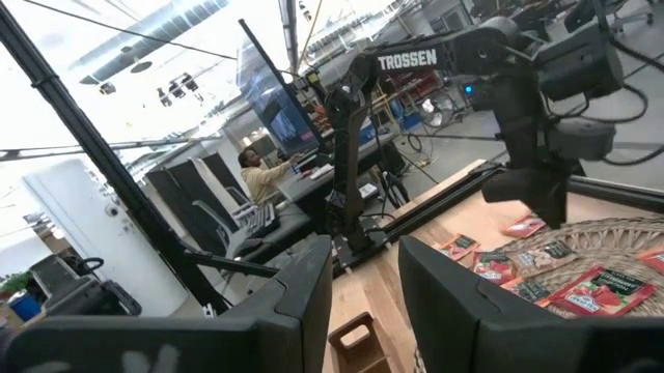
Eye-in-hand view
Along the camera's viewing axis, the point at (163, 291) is 3712 mm out.
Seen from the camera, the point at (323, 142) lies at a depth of 1114 mm.
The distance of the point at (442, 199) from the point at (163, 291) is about 3775 mm.
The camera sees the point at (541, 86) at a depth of 390 mm.
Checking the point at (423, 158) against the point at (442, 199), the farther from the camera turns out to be the point at (423, 158).
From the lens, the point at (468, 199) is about 756 mm away.
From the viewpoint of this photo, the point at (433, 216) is 771 mm away.
